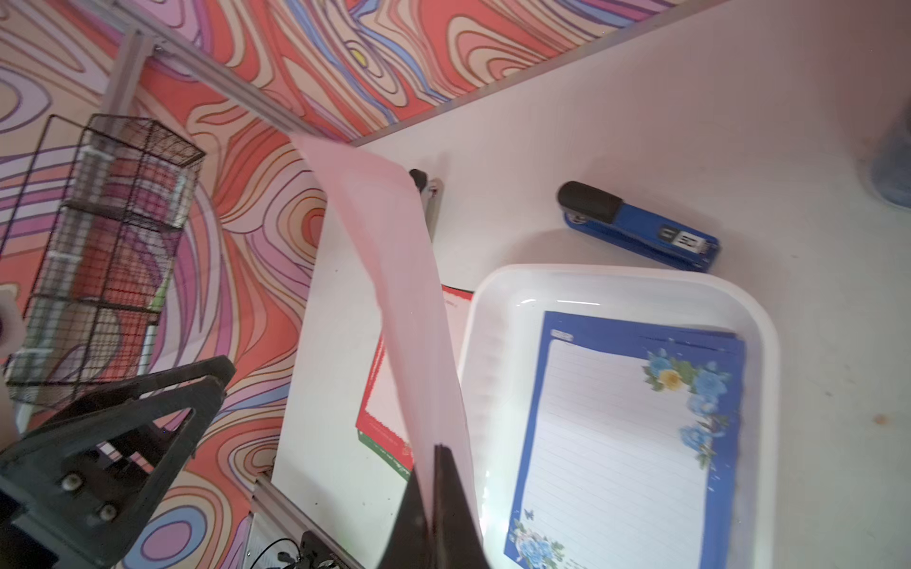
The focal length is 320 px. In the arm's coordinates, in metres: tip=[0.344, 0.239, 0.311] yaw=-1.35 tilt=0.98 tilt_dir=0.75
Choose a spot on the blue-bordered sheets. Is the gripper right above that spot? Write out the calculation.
Blue-bordered sheets: pixel (627, 433)
Spot straight below the gripper: (617, 423)
Gap right in the image ≈ 0.006 m
Gap up in the image ≈ -0.009 m
Image right, in the arm's axes = (cos(yaw), sin(yaw)) = (cos(-1.35), sin(-1.35)) = (0.219, -0.976)
Image up, in the arm's axes = (-sin(yaw), cos(yaw)) = (0.976, 0.219)
Move = gap right × image right + gap up × image up = 0.006 × (0.219, -0.976) + (-0.009) × (0.976, 0.219) = (-0.007, -0.008) m
Goal = tip + move = (0.344, 0.239) + (-0.007, -0.008) = (0.337, 0.231) m
Length of the move = √((-0.007)² + (-0.008)²) = 0.011 m
Lined up (within 0.02 m)? 0.011 < 0.02, so yes
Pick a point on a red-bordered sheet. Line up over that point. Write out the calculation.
Red-bordered sheet: pixel (387, 403)
Spot straight below the gripper: (617, 423)
Gap right in the image ≈ -0.332 m
Gap up in the image ≈ 0.016 m
Image right, in the arm's axes = (cos(yaw), sin(yaw)) = (cos(-1.35), sin(-1.35)) = (0.219, -0.976)
Image up, in the arm's axes = (-sin(yaw), cos(yaw)) = (0.976, 0.219)
Move = gap right × image right + gap up × image up = -0.332 × (0.219, -0.976) + 0.016 × (0.976, 0.219) = (-0.057, 0.328) m
Goal = tip + move = (0.344, 0.239) + (-0.057, 0.328) = (0.287, 0.567) m
Length of the move = √((-0.057)² + 0.328²) = 0.333 m
Lined up already (within 0.02 m)? 0.333 ≥ 0.02, so no
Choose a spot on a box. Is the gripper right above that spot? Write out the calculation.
Box: pixel (759, 345)
Spot straight below the gripper: (617, 423)
Gap right in the image ≈ 0.112 m
Gap up in the image ≈ 0.056 m
Image right, in the arm's axes = (cos(yaw), sin(yaw)) = (cos(-1.35), sin(-1.35)) = (0.219, -0.976)
Image up, in the arm's axes = (-sin(yaw), cos(yaw)) = (0.976, 0.219)
Move = gap right × image right + gap up × image up = 0.112 × (0.219, -0.976) + 0.056 × (0.976, 0.219) = (0.079, -0.097) m
Goal = tip + move = (0.344, 0.239) + (0.079, -0.097) = (0.423, 0.142) m
Length of the move = √(0.079² + (-0.097)²) = 0.125 m
Lined up (within 0.02 m)? 0.125 ≥ 0.02, so no
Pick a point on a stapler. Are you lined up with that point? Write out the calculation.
Stapler: pixel (636, 226)
Spot straight below the gripper: (617, 423)
Gap right in the image ≈ 0.051 m
Gap up in the image ≈ 0.172 m
Image right, in the arm's axes = (cos(yaw), sin(yaw)) = (cos(-1.35), sin(-1.35)) = (0.219, -0.976)
Image up, in the arm's axes = (-sin(yaw), cos(yaw)) = (0.976, 0.219)
Move = gap right × image right + gap up × image up = 0.051 × (0.219, -0.976) + 0.172 × (0.976, 0.219) = (0.179, -0.012) m
Goal = tip + move = (0.344, 0.239) + (0.179, -0.012) = (0.523, 0.227) m
Length of the move = √(0.179² + (-0.012)²) = 0.179 m
Lined up (within 0.02 m)? 0.179 ≥ 0.02, so no
